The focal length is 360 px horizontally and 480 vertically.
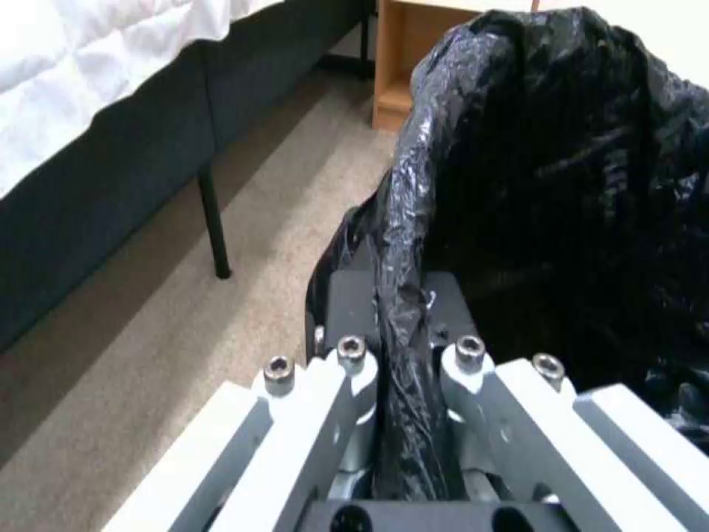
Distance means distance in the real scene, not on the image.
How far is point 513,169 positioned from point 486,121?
0.037m

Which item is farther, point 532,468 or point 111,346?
point 111,346

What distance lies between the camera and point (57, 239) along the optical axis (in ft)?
1.092

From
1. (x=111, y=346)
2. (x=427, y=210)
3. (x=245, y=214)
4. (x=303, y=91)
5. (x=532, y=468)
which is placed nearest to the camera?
(x=532, y=468)

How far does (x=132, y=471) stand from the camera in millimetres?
452

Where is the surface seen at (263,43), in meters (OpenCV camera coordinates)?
(-0.153, -0.284, 0.615)

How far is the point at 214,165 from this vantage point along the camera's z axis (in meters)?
0.918

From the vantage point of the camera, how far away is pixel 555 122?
0.512ft

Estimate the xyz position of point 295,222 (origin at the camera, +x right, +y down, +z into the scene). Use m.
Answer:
(-0.125, -0.070, 0.794)

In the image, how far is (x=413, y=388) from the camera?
0.087 meters

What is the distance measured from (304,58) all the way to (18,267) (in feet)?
2.077

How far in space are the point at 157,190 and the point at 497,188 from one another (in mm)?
419

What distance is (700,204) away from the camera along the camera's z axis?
0.553ft

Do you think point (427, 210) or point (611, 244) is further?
point (611, 244)

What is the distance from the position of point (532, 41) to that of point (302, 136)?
3.162 feet

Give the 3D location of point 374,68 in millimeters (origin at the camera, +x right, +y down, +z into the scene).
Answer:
(81, -559, 1359)

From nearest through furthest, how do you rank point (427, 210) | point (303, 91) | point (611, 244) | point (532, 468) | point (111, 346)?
point (532, 468) → point (427, 210) → point (611, 244) → point (111, 346) → point (303, 91)

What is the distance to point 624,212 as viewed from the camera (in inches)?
7.09

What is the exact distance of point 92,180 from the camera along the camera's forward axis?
35.5 cm

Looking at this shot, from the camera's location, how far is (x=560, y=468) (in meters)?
0.061

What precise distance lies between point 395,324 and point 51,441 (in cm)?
57.3

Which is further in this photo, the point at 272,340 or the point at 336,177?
the point at 336,177

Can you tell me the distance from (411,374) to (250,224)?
28.98 inches
